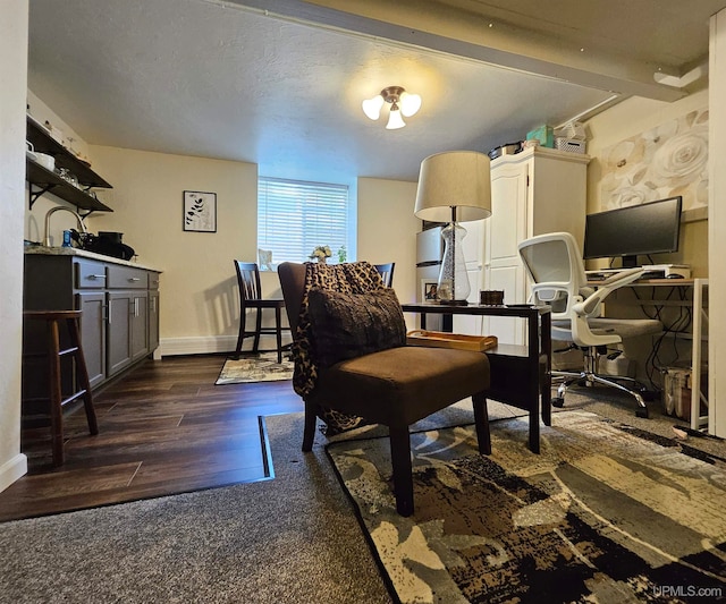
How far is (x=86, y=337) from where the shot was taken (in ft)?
6.08

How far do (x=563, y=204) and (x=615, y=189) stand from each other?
0.37 metres

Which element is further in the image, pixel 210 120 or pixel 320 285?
pixel 210 120

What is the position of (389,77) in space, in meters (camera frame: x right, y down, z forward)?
(0.18, -1.55, 2.32)

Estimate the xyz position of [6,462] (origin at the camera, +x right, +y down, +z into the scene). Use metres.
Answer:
(-1.23, 0.56, 1.16)

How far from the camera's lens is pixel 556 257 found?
6.77ft

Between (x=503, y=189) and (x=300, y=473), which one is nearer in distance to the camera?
(x=300, y=473)

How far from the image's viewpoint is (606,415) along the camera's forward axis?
6.14ft

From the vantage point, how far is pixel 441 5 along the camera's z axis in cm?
173

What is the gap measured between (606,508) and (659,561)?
0.21 m

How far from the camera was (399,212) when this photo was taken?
4477mm

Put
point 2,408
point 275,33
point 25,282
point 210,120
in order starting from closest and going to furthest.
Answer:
point 2,408
point 25,282
point 275,33
point 210,120

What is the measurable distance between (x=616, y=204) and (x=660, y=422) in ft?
5.67

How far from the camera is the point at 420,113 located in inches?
109

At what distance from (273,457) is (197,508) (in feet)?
1.21

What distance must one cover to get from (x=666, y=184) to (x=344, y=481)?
9.38 ft

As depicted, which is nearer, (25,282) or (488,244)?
(25,282)

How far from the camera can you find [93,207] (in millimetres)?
3162

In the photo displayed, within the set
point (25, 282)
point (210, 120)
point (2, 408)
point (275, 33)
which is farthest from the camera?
point (210, 120)

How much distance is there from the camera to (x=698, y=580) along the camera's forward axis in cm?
75

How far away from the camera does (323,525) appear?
0.96 meters

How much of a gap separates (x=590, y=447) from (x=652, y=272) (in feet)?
4.71

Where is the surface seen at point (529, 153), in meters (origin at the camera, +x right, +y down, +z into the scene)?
(1.36, -1.22, 2.75)
